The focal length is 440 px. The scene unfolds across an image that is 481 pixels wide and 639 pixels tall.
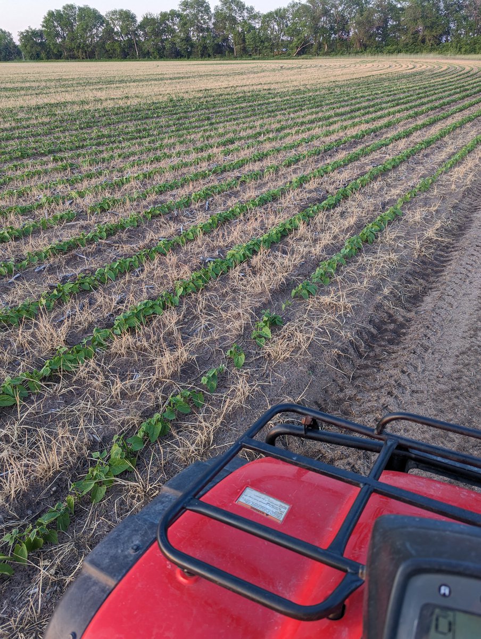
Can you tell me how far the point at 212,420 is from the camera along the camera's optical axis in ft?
11.2

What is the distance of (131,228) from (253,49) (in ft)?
263

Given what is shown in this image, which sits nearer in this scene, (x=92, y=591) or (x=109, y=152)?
(x=92, y=591)

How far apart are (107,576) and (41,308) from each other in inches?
162

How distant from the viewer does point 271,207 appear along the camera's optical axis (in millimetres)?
7949

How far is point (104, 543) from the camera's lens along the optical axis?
4.98 ft

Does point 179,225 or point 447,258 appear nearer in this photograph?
point 447,258

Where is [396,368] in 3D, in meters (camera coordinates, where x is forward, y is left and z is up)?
(3.97, -1.41, -0.44)

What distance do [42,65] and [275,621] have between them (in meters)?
70.9

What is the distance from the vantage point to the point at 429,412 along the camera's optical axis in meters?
3.45

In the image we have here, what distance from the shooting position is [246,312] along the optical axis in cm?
479

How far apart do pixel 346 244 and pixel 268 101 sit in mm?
17582

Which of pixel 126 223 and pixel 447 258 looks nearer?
pixel 447 258

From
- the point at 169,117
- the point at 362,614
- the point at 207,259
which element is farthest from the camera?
the point at 169,117

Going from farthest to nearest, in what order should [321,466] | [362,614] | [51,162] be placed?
[51,162] > [321,466] > [362,614]

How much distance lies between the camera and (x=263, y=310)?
485 cm

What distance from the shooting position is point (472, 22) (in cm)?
6119

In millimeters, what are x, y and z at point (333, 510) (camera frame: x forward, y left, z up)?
(1519, -320, -658)

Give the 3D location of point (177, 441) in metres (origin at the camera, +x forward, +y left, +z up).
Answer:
(3.26, 0.47, -0.90)

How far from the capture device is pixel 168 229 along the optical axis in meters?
6.99

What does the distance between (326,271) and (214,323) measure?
1.71 meters

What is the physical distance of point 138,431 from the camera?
10.6 feet

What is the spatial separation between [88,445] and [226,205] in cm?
576
